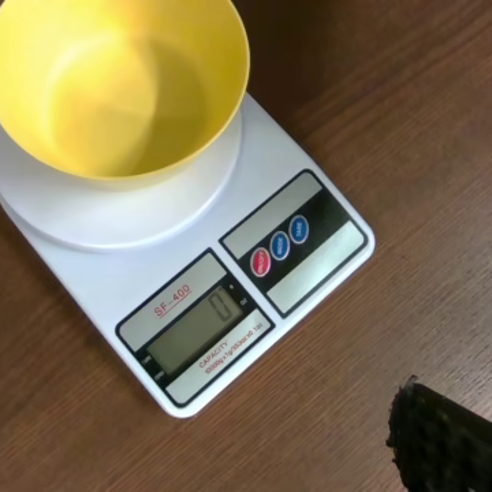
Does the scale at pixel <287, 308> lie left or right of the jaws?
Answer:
Should be right.
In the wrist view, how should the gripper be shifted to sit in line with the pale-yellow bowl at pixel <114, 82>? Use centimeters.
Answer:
The move is 4.3 centimetres left and 4.6 centimetres up.
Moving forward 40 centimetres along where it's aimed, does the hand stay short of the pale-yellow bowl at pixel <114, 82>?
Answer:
no
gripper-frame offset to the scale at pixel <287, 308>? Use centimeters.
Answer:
In gripper coordinates, the offset from the fingertips to the scale at pixel <287, 308> is 5.2 centimetres right, 6.5 centimetres down and 13.3 centimetres forward.
